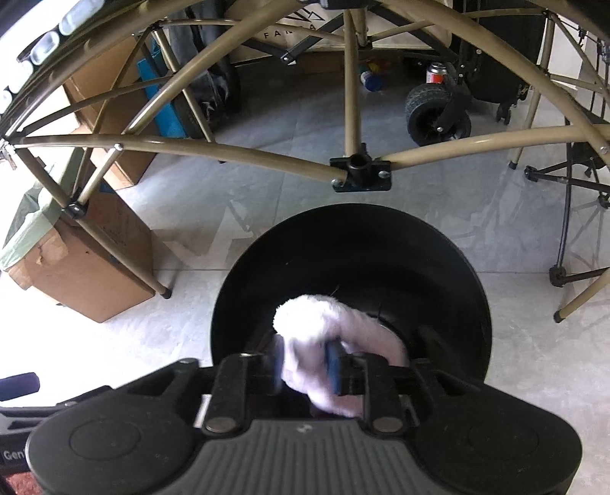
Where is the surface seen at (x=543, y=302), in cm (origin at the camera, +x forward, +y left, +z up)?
(41.8, -47.4, -5.7)

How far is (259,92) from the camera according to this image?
95.9 cm

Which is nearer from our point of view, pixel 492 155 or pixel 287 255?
pixel 287 255

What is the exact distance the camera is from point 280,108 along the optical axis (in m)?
0.857

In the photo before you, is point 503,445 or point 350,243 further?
point 350,243

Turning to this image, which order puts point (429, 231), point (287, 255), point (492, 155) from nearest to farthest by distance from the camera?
point (429, 231) < point (287, 255) < point (492, 155)

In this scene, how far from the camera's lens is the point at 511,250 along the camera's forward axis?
1.582ft

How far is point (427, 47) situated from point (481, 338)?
627 millimetres

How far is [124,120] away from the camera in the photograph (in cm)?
67.0

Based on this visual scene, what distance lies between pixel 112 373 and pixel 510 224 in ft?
3.169

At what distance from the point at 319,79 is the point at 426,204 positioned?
0.758 metres

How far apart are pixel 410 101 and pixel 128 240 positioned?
29.34 inches

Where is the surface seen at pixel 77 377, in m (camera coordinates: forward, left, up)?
(0.519, 0.593, -0.268)

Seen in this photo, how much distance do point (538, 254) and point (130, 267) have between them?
83.6 cm

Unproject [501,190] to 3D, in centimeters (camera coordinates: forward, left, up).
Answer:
(55.3, -47.9, 20.6)

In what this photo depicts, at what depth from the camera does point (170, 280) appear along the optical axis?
59.7cm

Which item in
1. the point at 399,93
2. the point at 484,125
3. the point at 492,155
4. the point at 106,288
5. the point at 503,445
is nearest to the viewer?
the point at 503,445

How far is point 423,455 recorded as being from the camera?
4.4 centimetres

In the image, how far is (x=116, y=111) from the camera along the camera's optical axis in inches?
24.70

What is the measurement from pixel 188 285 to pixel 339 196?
38.7 cm

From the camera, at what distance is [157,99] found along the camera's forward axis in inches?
6.62

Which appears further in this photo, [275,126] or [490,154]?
[275,126]

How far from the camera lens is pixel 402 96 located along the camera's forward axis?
79.2cm
